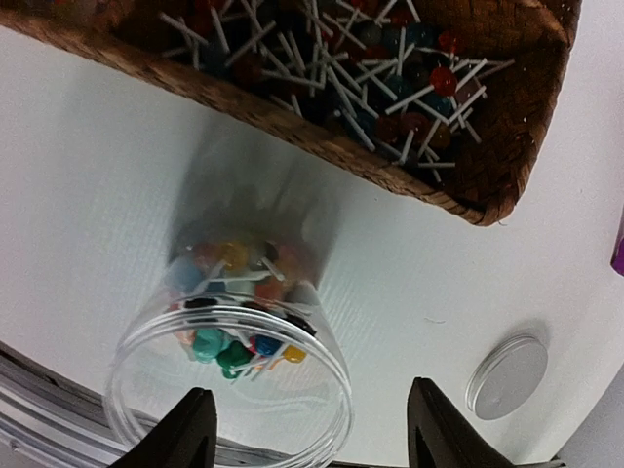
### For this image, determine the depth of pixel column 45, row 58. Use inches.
About 5.3 inches.

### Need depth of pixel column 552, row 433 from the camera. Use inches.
About 11.8 inches.

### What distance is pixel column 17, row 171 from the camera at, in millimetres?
About 147 millimetres.

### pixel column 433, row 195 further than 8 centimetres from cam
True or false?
True.

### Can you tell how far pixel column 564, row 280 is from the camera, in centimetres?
About 22.6 centimetres.

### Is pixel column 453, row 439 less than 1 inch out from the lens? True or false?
False.

